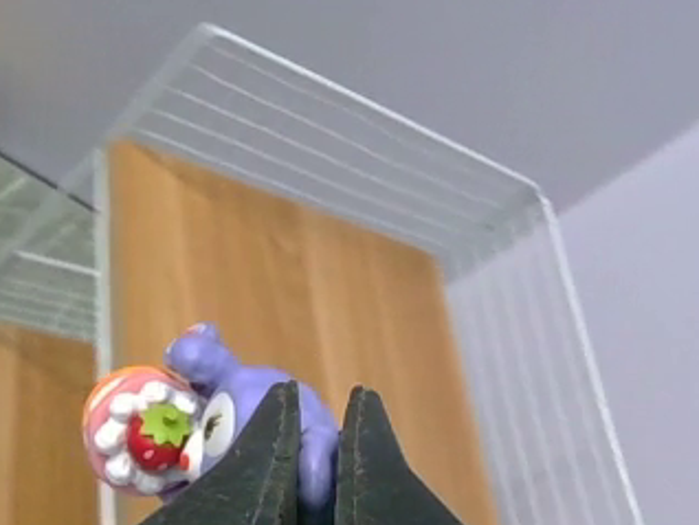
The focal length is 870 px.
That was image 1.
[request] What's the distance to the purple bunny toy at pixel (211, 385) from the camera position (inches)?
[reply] 7.0
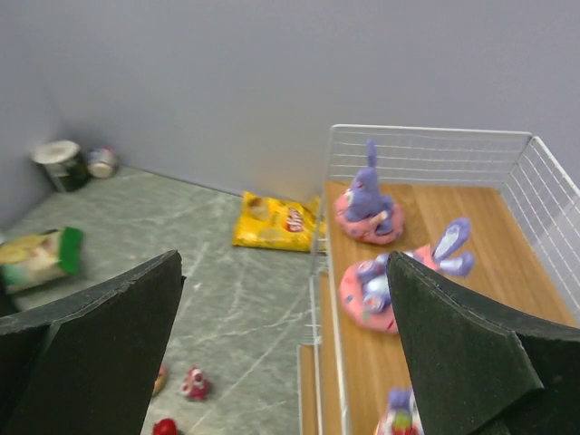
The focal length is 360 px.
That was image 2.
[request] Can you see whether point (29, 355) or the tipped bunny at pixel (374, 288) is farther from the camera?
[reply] tipped bunny at pixel (374, 288)
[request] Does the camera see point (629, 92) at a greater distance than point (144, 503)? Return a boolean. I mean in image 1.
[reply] True
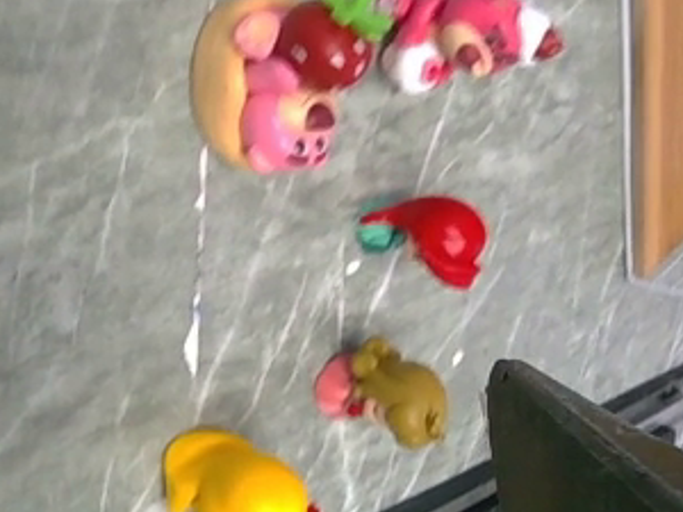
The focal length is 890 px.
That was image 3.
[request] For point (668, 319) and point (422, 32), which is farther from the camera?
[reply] point (668, 319)
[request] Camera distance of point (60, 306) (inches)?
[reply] 11.2
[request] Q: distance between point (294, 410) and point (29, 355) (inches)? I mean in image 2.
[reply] 24.4
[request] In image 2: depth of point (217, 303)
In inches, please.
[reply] 29.1
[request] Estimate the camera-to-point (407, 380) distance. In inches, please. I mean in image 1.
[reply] 15.7
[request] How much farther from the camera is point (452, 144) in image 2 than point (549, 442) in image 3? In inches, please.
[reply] 9.2
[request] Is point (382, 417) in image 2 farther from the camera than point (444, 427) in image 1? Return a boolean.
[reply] False
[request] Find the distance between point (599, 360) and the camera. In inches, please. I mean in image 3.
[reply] 23.5
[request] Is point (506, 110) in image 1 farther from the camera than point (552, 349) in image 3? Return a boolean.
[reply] True
